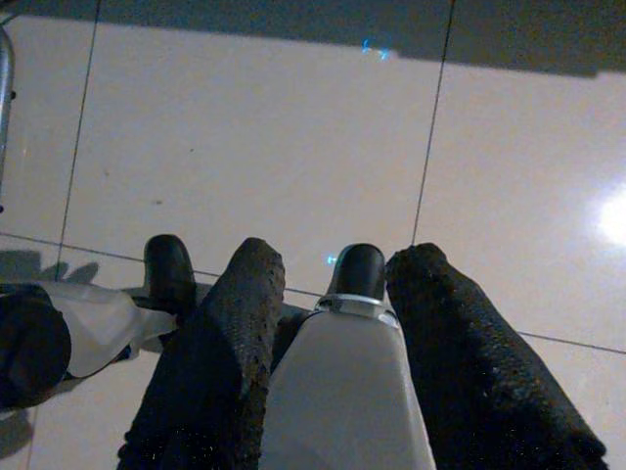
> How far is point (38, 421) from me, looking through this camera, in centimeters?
Roughly 67.8 cm.
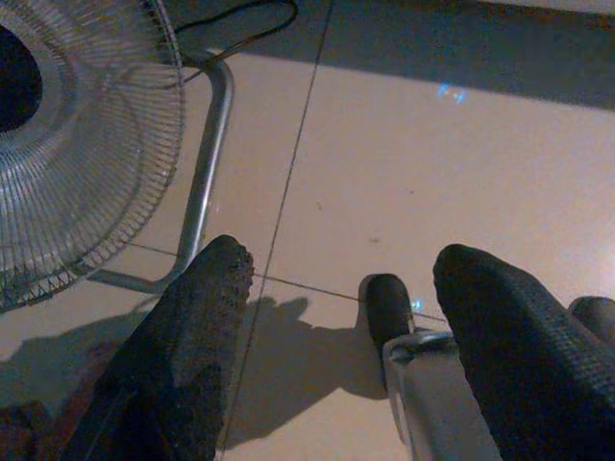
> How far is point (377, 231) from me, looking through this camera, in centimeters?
Roughly 63.6 cm.
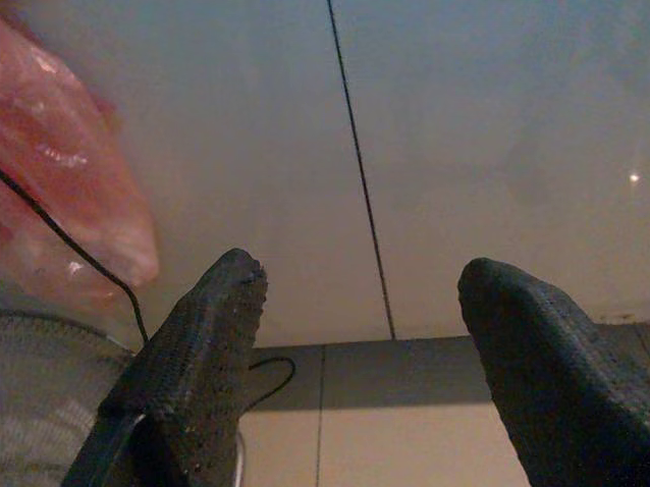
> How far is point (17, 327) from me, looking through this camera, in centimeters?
Roughly 49.4 cm.
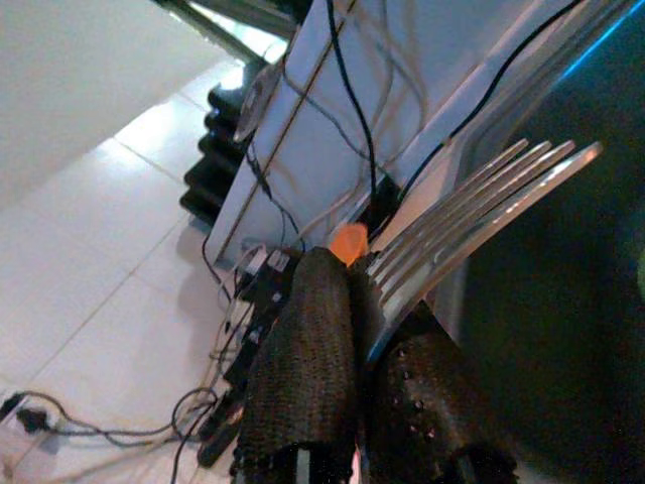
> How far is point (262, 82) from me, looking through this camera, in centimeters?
Roughly 52.3 cm.
